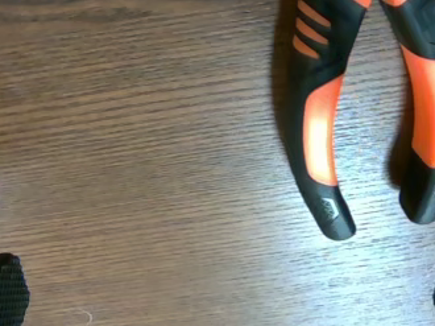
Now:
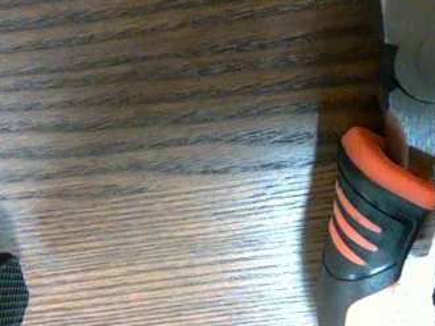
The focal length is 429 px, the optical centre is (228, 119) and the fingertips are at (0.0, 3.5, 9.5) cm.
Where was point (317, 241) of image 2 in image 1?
[282, 67]
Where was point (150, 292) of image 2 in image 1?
[150, 114]
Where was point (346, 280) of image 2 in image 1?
[305, 76]
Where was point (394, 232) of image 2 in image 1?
[340, 29]
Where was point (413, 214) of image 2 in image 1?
[353, 13]
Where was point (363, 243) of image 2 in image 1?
[317, 38]
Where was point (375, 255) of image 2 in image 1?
[326, 48]
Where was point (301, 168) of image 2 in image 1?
out of view
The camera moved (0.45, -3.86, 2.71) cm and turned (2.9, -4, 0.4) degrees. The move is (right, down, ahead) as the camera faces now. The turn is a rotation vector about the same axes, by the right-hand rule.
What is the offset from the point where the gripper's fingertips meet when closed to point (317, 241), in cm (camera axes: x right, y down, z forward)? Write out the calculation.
Same point in image 1: (282, 67)
Lens distortion: small
With the camera's turn undone = (282, 67) rotated by (-2.9, 4, -0.4) degrees = (312, 88)
Disparity in y = 88 - 241 = -153 px
Pixels from centre = 88 - 119 = -31 px
Depth = (focal length · move down - pixels from centre · move ahead) / disparity = (429 · (-3.86) - (-31) · 2.71) / (-153) = (-1655.94 - (-84.01)) / (-153) = -1571.93 / (-153) = 10.3 cm
Right of the camera = (x - centre x) · depth / focal length = (317 - 228) · 10.3 / 429 = 2.1 cm
Down from the camera = (y - centre y) · depth / focal length = (241 - 119) · 10.3 / 429 = 2.9 cm
Offset = (right, down, depth) - fingertips = (2.1, 2.9, 10.3) - (0.0, 3.5, 9.5) = (2.1, -0.6, 0.8) cm
Between the fingers? maybe
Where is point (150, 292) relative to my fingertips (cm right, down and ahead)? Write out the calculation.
Same point in image 1: (150, 114)
Lens distortion: small
With the camera's turn undone = (150, 114) rotated by (-2.9, 4, -0.4) degrees = (181, 136)
Disparity in y = 136 - 292 = -156 px
Pixels from centre = 136 - 119 = 17 px
Depth = (focal length · move down - pixels from centre · move ahead) / disparity = (429 · (-3.86) - 17 · 2.71) / (-156) = (-1655.94 - 46.07) / (-156) = -1702.01 / (-156) = 10.9 cm
Right of the camera = (x - centre x) · depth / focal length = (150 - 228) · 10.9 / 429 = -2.0 cm
Down from the camera = (y - centre y) · depth / focal length = (292 - 119) · 10.9 / 429 = 4.4 cm
Offset = (right, down, depth) - fingertips = (-2.0, 4.4, 10.9) - (0.0, 3.5, 9.5) = (-2.0, 0.9, 1.4) cm
Between the fingers? maybe
